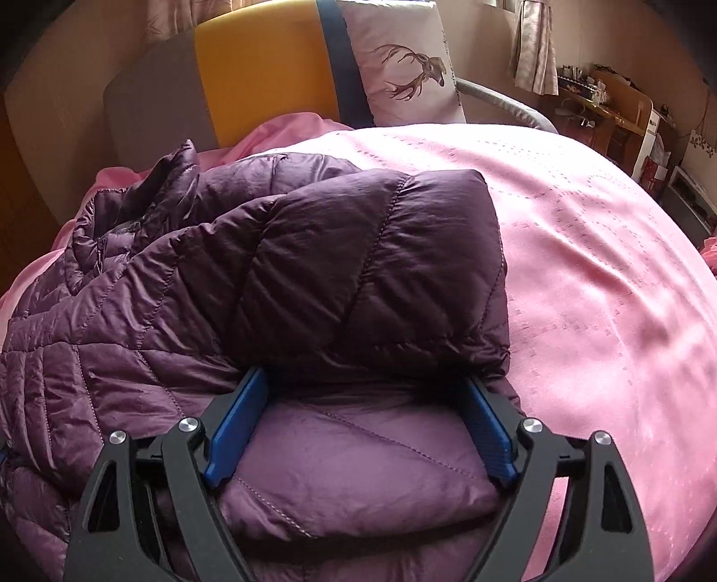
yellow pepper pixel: Not in this picture.
